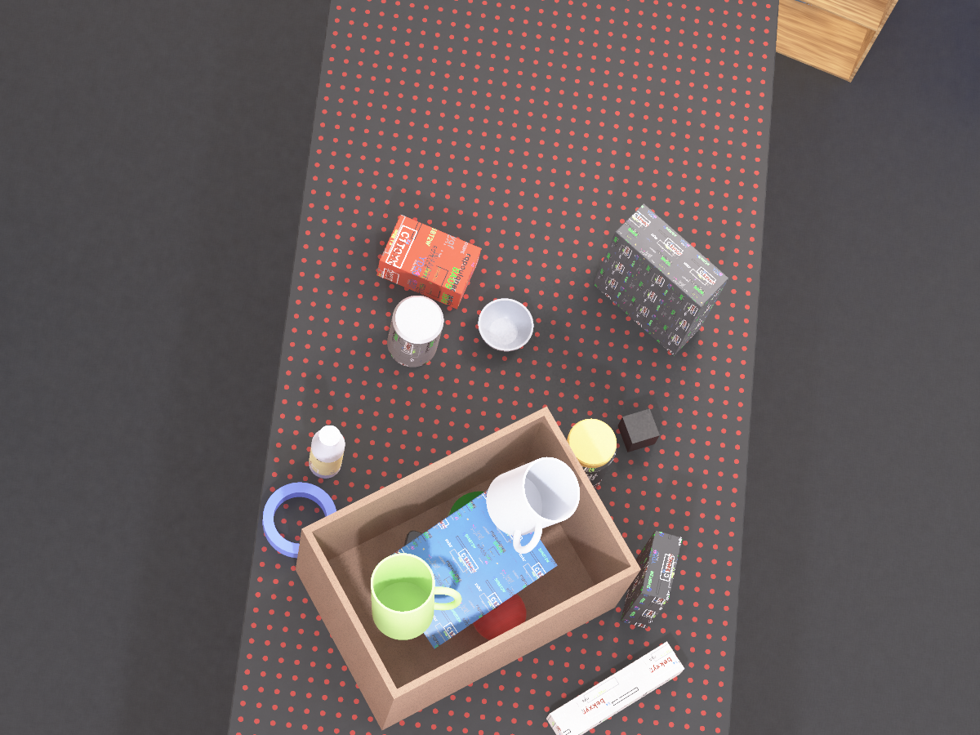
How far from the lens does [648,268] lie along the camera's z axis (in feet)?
11.280

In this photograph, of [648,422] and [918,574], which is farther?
[918,574]

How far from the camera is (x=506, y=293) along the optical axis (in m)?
3.604

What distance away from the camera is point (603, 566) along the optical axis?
133.05 inches

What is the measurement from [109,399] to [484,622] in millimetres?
1141

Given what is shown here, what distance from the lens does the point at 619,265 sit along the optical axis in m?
3.503

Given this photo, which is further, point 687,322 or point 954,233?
point 954,233

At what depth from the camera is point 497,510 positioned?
3.276 m

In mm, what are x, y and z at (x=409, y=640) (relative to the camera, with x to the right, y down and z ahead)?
(-114, 386, 3410)

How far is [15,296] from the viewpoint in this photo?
4287mm

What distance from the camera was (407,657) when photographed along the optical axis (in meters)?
3.402

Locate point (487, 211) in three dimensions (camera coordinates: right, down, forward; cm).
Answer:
(-0.3, -23.5, 364.4)

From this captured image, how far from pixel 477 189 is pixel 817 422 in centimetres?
102.1

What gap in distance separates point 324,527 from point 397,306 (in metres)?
0.386

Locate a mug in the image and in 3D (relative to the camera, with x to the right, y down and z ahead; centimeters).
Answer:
(532,499), at (5.9, 18.2, 333.2)

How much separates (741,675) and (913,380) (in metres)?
0.653

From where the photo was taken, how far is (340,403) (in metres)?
3.518

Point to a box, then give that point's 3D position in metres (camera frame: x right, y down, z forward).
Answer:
(428, 261), at (-0.090, -0.155, 3.540)

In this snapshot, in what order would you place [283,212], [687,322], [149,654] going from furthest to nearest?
[283,212]
[149,654]
[687,322]
